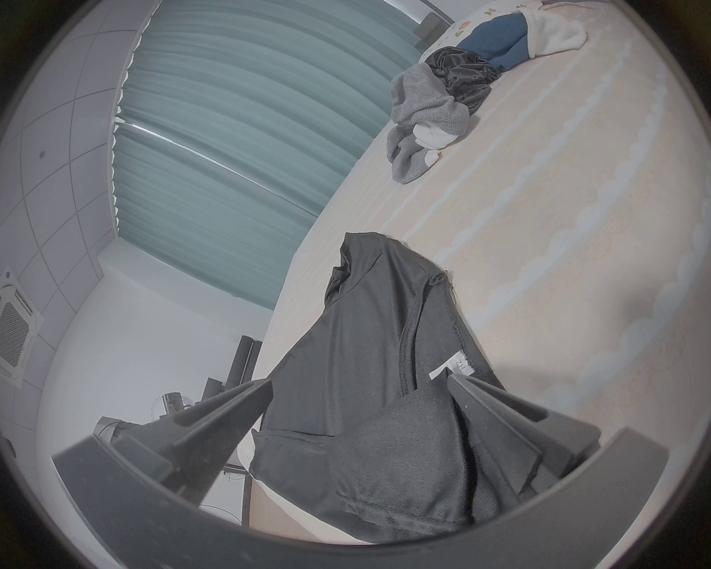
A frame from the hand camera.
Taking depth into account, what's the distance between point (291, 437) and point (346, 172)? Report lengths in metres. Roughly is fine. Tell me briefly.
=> Best guess: 1.6 meters.
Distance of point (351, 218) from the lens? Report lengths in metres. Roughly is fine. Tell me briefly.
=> Close to 0.6 meters.
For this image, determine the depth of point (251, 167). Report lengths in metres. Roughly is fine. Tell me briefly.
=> 1.3 meters or so.
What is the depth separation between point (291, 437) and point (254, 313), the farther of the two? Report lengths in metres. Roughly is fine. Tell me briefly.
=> Around 2.2 meters, I think.
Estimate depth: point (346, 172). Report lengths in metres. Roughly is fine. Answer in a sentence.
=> I'd estimate 1.4 meters.
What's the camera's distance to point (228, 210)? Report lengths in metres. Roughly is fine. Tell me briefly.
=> Looks like 1.6 meters.
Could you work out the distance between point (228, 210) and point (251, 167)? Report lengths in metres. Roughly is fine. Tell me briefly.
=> Somewhere around 0.5 meters.
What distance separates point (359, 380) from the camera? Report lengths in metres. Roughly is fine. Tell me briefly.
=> About 0.2 meters.
